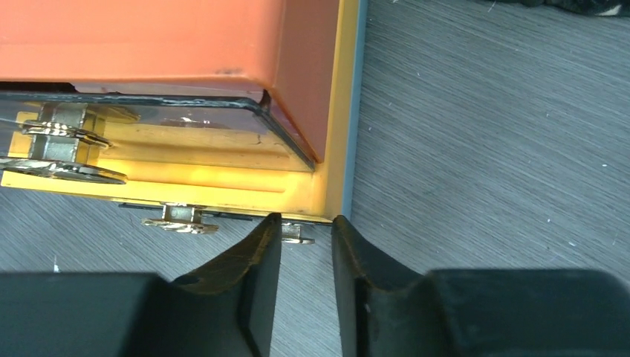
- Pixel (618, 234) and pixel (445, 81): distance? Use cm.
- Roughly 16.9 cm.
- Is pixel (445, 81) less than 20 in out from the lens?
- Yes.
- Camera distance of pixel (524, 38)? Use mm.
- Roughly 265 mm.
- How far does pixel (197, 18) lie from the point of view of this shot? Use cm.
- Roughly 7.7 cm.
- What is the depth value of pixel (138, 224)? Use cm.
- Roughly 30.5 cm.
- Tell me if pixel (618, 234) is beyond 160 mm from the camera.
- Yes.
